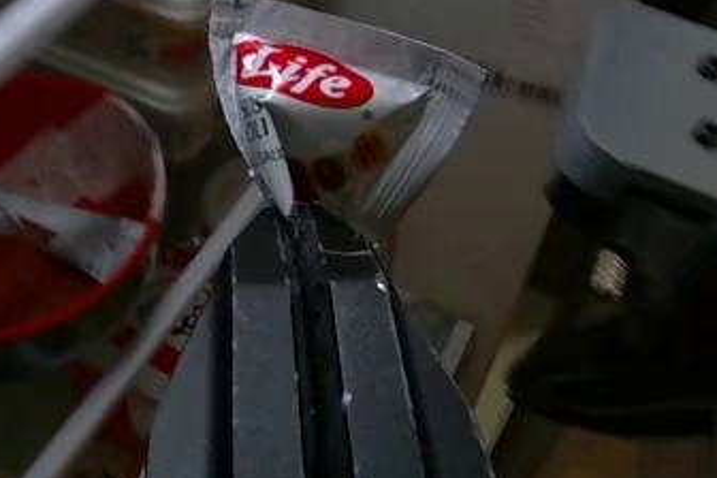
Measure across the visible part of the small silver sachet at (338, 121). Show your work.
True size ≈ 3.5 cm
Opposite edges: (217, 84), (449, 155)
Apparent size = √((449 - 217)² + (155 - 84)²) = 243 px
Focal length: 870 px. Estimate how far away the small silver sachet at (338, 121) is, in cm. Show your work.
Distance from the camera = focal length × true size / apparent size = 870 × 3.5 / 243 = 12.5 cm
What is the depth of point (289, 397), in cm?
7.4
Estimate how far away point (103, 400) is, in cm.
28.6
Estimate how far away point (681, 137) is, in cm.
13.6
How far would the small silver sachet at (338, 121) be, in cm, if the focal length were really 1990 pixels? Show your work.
Distance from the camera = focal length × true size / apparent size = 1990 × 3.5 / 243 = 28.7 cm
